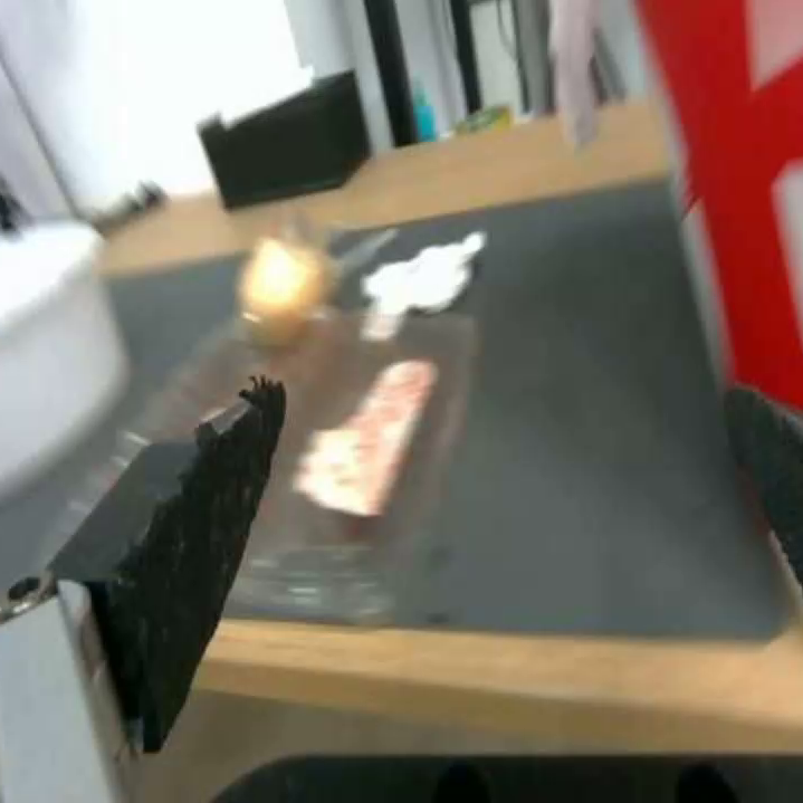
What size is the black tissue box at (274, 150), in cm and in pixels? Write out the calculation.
Physical span ≈ 23.1 cm
Opposite edges: (214, 171), (363, 121)
Span in pixels = √((363 - 214)² + (171 - 121)²) = 157 px
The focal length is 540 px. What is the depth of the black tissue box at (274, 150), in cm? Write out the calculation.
Distance from the camera = focal length × physical span / span in pixels = 540 × 23.1 / 157 = 79.5 cm
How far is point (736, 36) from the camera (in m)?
0.16
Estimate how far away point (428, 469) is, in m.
0.32
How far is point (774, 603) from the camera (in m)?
0.21
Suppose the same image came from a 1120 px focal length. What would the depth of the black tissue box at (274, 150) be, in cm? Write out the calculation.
Distance from the camera = focal length × physical span / span in pixels = 1120 × 23.1 / 157 = 164.8 cm
